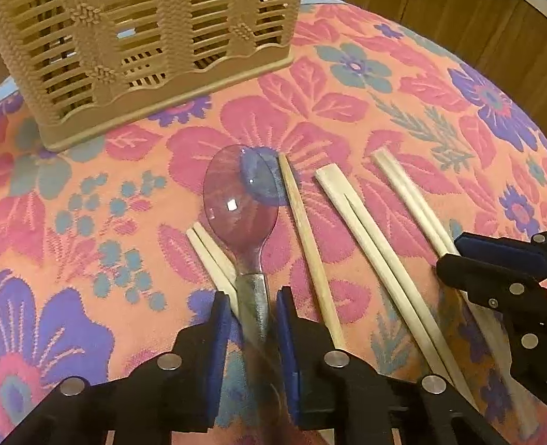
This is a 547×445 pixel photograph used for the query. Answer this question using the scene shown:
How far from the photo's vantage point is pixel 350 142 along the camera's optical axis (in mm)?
184

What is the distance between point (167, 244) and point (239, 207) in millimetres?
38

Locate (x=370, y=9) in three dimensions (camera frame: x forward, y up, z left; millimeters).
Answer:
(458, 379, -181)

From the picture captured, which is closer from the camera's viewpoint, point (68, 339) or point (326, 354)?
point (326, 354)

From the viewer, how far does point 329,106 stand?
19.8 cm

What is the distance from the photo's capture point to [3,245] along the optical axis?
12.5 cm

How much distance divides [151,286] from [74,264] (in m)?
0.04

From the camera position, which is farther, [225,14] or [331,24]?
[331,24]

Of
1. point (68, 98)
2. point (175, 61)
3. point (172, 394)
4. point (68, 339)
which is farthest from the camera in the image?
point (175, 61)

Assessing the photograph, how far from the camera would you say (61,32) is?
104 millimetres

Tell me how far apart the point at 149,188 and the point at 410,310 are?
0.465 feet

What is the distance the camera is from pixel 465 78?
0.26 m

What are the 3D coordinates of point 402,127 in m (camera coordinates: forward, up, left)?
(0.199, 0.065, -0.090)

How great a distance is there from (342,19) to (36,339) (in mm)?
352

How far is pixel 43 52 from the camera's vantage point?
10.7cm

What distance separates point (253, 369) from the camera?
0.12 m

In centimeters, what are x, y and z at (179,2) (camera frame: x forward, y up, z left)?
(12.8, 11.2, 4.6)

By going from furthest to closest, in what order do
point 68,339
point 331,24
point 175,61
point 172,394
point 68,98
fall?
point 331,24, point 175,61, point 68,98, point 68,339, point 172,394

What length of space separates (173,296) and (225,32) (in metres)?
0.15

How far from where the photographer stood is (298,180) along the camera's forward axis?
6.57 inches

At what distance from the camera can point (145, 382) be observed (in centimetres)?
6.9

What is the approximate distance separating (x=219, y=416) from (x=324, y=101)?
0.625 ft

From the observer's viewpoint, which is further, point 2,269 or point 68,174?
point 68,174
